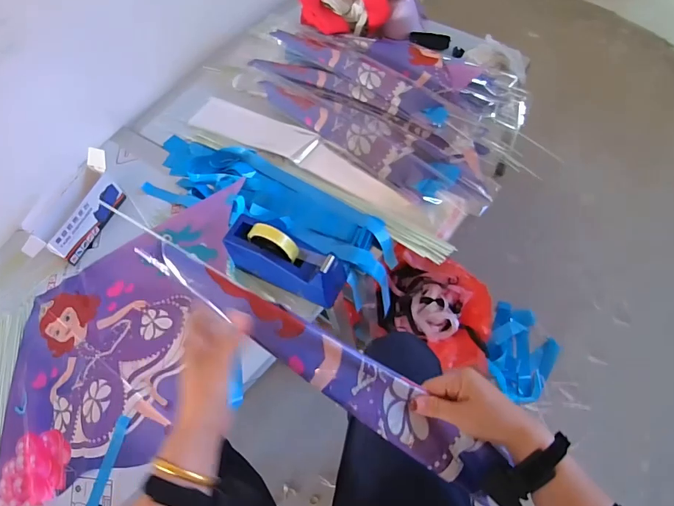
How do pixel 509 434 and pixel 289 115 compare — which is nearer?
pixel 509 434

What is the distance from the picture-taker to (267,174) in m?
0.939

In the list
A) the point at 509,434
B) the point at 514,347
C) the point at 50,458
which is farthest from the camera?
the point at 514,347

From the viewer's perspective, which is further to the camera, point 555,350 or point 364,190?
point 555,350

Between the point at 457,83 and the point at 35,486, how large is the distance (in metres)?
1.221

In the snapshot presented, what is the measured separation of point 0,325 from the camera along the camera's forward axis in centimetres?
85.0

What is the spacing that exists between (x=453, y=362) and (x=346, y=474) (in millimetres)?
538

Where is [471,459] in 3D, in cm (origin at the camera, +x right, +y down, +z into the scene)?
(16.6, 22.6, 46.6)

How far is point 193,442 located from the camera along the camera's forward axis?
390 mm

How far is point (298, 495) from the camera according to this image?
104.9cm

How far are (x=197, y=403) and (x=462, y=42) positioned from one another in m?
1.170

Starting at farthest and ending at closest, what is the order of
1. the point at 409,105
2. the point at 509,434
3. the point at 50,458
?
the point at 409,105 > the point at 50,458 > the point at 509,434

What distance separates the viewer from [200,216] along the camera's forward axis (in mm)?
906

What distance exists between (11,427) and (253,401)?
593 mm

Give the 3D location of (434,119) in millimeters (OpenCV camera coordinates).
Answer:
(215, -278, 916)

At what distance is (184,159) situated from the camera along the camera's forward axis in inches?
40.21

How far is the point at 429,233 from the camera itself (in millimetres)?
825

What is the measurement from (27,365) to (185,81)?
2.969 ft

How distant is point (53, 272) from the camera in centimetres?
91.6

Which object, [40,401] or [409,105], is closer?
[40,401]

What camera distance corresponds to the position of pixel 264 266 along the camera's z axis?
0.774 metres

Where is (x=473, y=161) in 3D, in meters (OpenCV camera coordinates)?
(0.285, -0.184, 0.889)

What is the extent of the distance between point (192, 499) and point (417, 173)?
0.696m
